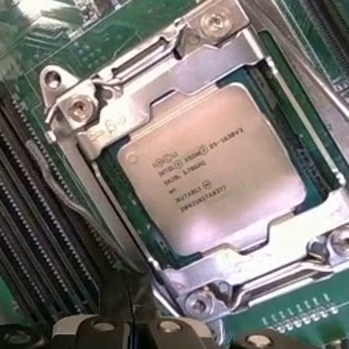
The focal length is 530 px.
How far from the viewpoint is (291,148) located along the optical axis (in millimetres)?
149

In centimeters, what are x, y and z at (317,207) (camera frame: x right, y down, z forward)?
(3.8, 0.9, 15.0)

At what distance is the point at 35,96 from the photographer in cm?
16.3

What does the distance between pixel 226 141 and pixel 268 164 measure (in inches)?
0.51

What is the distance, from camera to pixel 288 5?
143 mm

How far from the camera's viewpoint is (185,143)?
0.151 metres

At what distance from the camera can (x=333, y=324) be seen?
0.165 m

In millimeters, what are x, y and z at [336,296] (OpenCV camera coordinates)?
(46, 35, 162)

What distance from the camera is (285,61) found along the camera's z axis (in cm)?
14.7

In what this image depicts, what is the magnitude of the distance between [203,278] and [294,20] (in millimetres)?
77

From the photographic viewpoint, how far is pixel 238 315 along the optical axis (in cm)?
16.9

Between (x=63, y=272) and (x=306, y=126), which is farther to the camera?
(x=63, y=272)

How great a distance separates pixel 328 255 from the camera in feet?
0.505

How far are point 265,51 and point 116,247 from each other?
7.5 cm

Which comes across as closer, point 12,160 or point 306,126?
point 306,126
